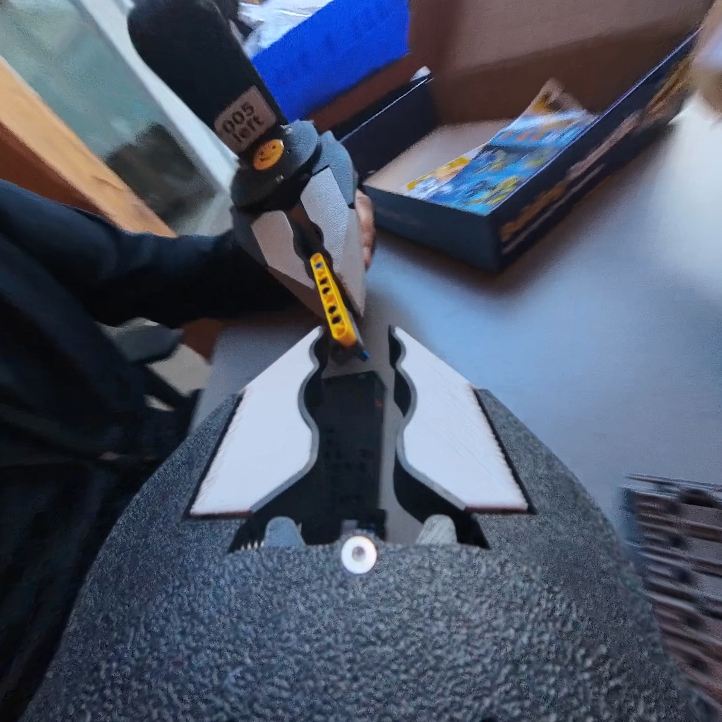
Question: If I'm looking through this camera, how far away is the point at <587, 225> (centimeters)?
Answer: 24.1 cm.

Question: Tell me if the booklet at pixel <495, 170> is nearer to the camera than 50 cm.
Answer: Yes.

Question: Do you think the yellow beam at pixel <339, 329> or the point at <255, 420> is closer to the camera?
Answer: The point at <255, 420>.

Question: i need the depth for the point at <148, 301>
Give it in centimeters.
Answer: 37.4 cm.

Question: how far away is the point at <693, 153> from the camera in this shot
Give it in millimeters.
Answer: 236 mm.

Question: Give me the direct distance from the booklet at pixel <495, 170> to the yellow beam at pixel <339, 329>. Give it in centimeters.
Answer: 29.8 cm.

